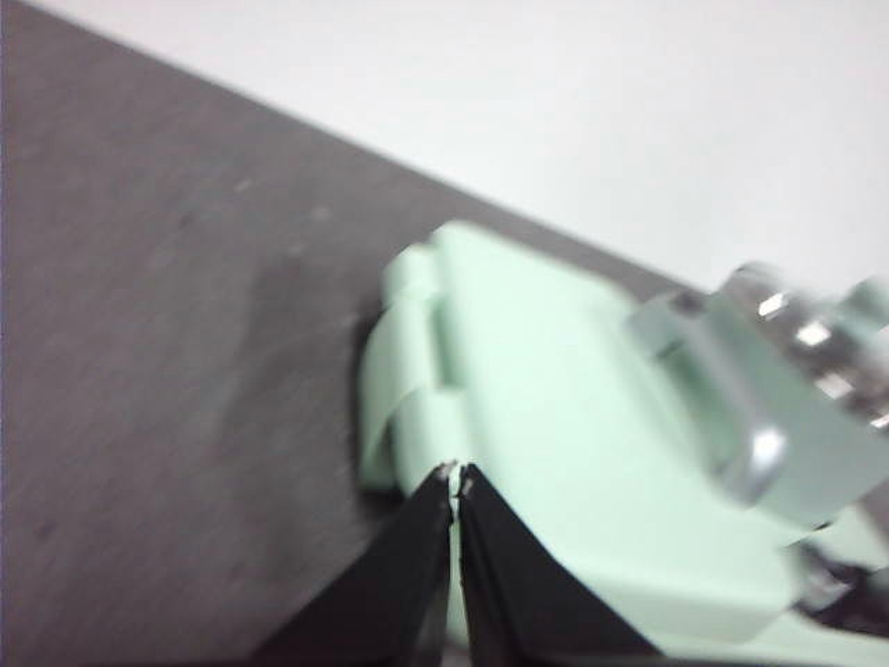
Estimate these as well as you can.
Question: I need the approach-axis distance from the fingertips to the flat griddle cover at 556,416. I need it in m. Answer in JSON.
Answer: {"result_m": 0.163}

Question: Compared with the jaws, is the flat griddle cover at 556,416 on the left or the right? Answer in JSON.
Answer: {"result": "right"}

